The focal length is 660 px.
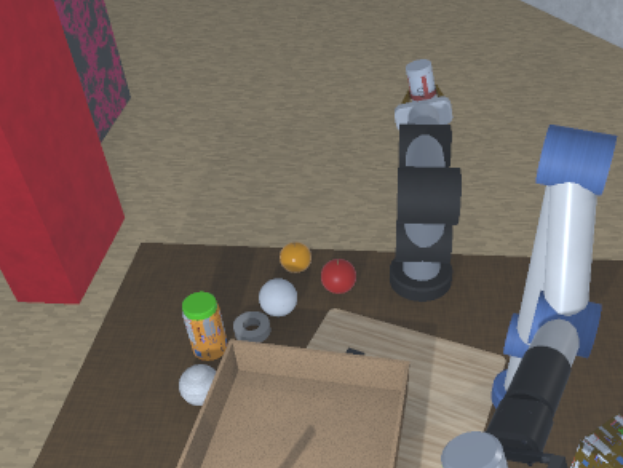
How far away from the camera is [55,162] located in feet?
7.156

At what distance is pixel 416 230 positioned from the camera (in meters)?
1.132

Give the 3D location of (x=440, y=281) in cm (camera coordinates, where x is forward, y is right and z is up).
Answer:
(123.3, 24.6, -9.2)

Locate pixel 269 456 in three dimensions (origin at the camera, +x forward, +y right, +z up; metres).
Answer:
(1.004, -0.063, -0.344)

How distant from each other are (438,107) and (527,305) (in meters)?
0.640

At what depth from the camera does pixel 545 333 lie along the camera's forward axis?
702 mm

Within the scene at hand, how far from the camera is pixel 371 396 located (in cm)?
107.6

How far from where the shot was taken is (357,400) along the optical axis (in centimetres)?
107.3

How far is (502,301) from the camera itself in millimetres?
1231

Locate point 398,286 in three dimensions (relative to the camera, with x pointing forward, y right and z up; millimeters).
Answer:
(1245, 169, -102)

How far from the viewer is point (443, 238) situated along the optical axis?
1.169 meters

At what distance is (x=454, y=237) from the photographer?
98.11 inches

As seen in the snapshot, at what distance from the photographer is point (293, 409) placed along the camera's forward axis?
1068 millimetres
